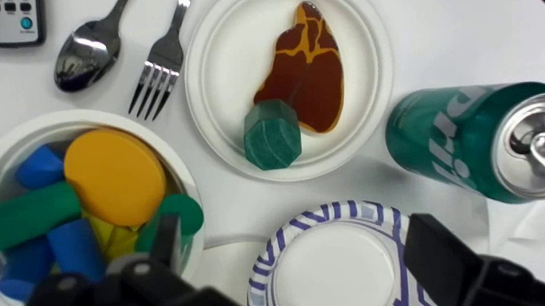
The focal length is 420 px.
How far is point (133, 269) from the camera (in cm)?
11.4
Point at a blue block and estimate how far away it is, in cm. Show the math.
Location: (39, 174)
Edge pixels: (26, 188), (58, 156)
Size in pixels = √((58 - 26)² + (188 - 156)²) = 45 px
Real size ≈ 3.0 cm
Distance = focal length × real size / size in pixels = 420 × 3.0 / 45 = 28.0 cm
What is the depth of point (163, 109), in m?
0.317
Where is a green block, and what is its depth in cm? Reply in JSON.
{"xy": [272, 133], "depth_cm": 27.0}
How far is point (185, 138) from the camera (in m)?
0.322
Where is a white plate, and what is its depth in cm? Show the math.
Location: (244, 23)
Edge pixels: (185, 77), (392, 77)
Size in pixels = 392 - 185 = 207 px
Real size ≈ 15.0 cm
Distance = focal length × real size / size in pixels = 420 × 15.0 / 207 = 30.4 cm
